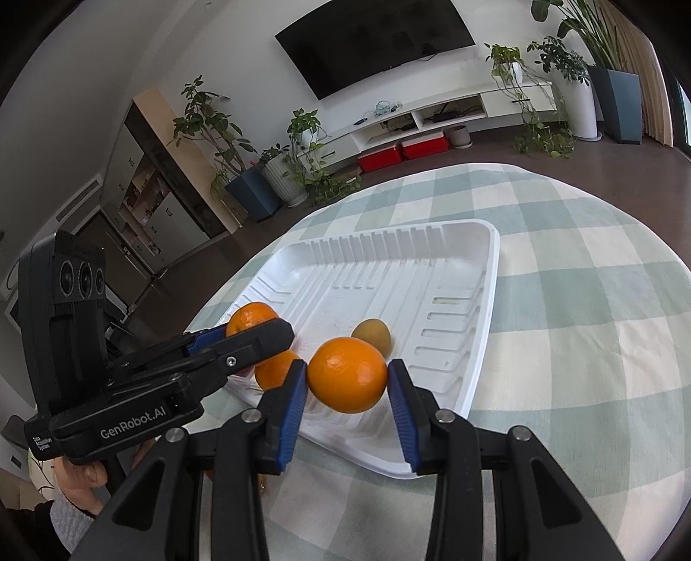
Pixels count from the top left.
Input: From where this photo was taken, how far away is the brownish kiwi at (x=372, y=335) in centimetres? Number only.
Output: 17.8
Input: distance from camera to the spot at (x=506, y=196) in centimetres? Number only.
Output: 24.5
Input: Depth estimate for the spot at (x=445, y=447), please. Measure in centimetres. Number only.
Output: 6.8
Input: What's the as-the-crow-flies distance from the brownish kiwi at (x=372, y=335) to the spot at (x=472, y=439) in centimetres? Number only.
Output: 11.6
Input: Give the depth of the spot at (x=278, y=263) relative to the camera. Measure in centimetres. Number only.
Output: 34.6
